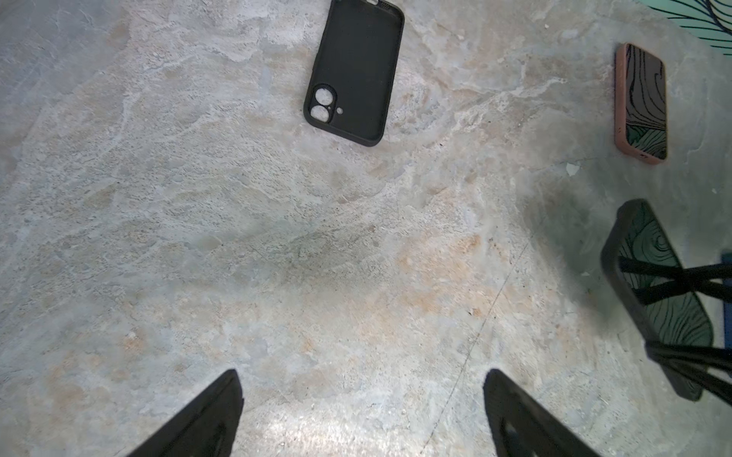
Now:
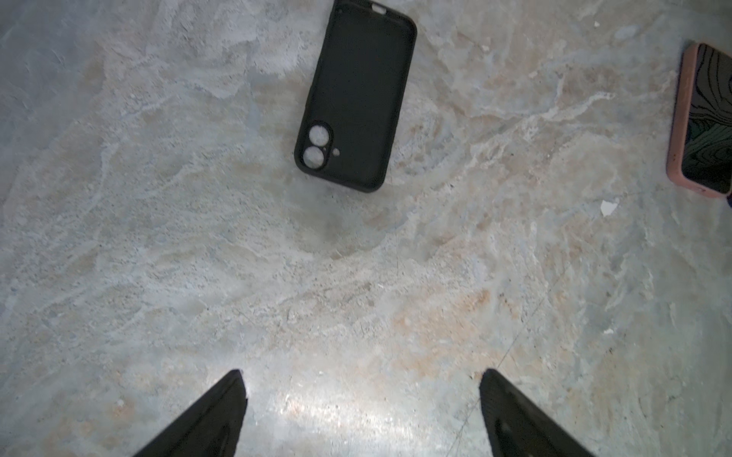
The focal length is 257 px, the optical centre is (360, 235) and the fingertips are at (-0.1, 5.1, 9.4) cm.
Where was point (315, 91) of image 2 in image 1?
[320, 59]
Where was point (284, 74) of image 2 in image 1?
[292, 45]
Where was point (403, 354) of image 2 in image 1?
[407, 291]
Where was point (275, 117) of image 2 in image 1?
[285, 80]
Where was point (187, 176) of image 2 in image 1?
[204, 124]
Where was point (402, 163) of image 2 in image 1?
[397, 124]
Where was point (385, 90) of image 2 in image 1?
[380, 63]
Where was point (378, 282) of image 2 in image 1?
[381, 225]
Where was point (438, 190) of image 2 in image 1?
[429, 148]
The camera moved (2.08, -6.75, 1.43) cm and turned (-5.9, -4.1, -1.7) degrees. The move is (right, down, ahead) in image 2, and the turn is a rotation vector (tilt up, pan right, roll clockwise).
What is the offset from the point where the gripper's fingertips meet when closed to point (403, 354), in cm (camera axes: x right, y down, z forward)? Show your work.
Same point in image 1: (407, 291)
Lens distortion: small
Corrected for the turn = (407, 291) rotated by (5.9, 4.1, 1.7) degrees = (424, 266)
Parallax in y = 266 - 354 = -88 px
Pixels from centre = 266 - 235 = 31 px
Depth = (focal length × move down - pixels from centre × move ahead) / parallax = (257 × (-6.75) - 31 × 1.43) / (-88) = (-1734.75 - 44.33) / (-88) = -1779.08 / (-88) = 20.2 cm
Right of the camera ≈ 3.3 cm
Down from the camera ≈ 8.7 cm
Offset = (right, down, depth) - fingertips = (3.3, 8.7, 20.2) - (-0.1, 5.1, 9.4) = (3.4, 3.6, 10.8) cm
Between the fingers? no
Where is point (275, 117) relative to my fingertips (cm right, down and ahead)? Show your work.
Same point in image 1: (285, 80)
Lens distortion: small
Corrected for the turn = (285, 80) rotated by (5.9, 4.1, 1.7) degrees = (305, 43)
Parallax in y = 43 - 117 = -74 px
Pixels from centre = 43 - 235 = -192 px
Depth = (focal length × move down - pixels from centre × move ahead) / parallax = (257 × (-6.75) - (-192) × 1.43) / (-74) = (-1734.75 - (-274.56)) / (-74) = -1460.19 / (-74) = 19.7 cm
Right of the camera ≈ -6.5 cm
Down from the camera ≈ -8.5 cm
Offset = (right, down, depth) - fingertips = (-6.5, -8.5, 19.7) - (-0.1, 5.1, 9.4) = (-6.4, -13.6, 10.3) cm
Between the fingers? no
